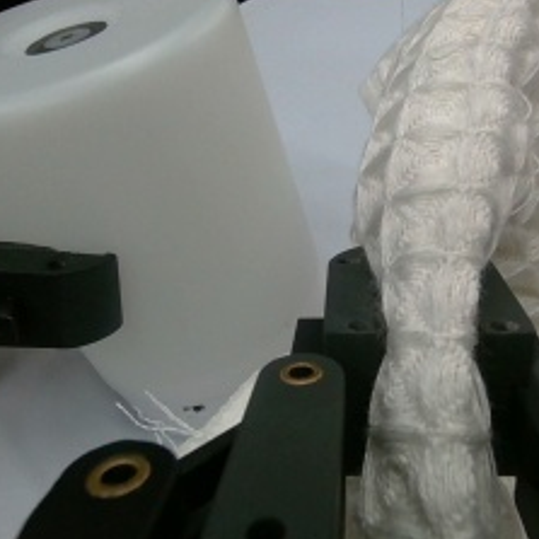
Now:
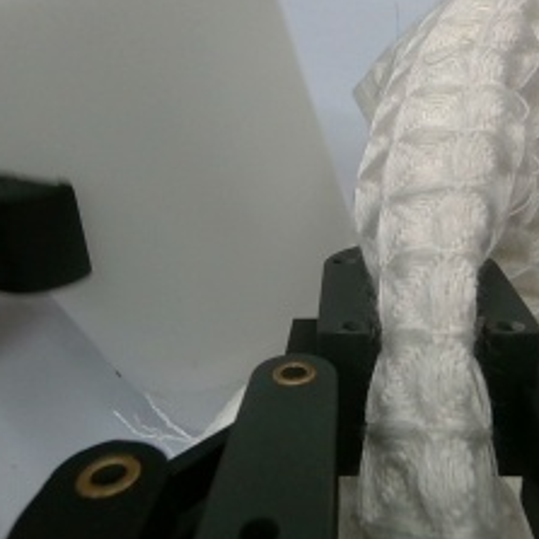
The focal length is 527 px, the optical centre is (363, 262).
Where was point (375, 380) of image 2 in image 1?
moved
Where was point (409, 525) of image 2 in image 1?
moved
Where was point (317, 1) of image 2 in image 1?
[302, 51]
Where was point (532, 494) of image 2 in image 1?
on the gripper
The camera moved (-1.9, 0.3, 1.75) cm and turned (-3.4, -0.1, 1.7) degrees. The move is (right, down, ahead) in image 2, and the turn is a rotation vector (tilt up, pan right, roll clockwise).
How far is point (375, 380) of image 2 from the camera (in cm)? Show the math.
In image 1: it moved, so can't triangulate
Estimated depth ≈ 7.7 cm
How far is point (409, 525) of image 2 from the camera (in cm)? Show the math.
In image 1: it moved, so can't triangulate
Estimated depth ≈ 6.9 cm
